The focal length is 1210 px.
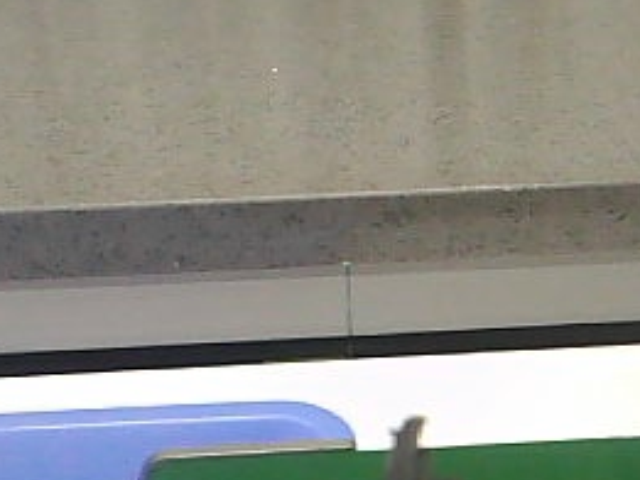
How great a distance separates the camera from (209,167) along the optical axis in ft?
2.063

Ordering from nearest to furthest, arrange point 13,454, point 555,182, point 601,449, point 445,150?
point 601,449 < point 13,454 < point 555,182 < point 445,150

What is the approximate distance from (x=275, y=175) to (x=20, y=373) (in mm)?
172

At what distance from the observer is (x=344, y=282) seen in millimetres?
618

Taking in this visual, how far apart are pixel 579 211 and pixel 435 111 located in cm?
12.4

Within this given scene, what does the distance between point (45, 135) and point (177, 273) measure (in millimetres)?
127

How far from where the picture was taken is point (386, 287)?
0.619 meters

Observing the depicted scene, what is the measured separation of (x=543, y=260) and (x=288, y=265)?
0.130 m

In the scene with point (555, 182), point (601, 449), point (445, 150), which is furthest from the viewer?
point (445, 150)

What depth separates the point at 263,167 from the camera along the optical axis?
626 mm

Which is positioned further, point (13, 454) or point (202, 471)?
point (13, 454)

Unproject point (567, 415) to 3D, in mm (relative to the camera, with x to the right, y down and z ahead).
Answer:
(120, 85, 579)

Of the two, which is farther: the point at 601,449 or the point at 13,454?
the point at 13,454

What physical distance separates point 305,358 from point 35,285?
0.470ft

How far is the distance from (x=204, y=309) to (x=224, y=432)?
0.103 metres

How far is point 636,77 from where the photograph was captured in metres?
0.715

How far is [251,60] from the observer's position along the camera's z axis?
77.5 centimetres

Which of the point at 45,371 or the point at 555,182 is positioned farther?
the point at 45,371

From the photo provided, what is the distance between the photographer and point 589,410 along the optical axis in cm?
58.2

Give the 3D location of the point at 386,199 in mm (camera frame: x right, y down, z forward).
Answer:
(33, -20, 593)

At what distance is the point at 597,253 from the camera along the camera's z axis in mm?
609

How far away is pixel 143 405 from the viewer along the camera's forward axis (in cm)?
60.7

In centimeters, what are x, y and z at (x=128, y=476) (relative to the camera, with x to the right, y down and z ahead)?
(-8.5, 10.6, 54.2)
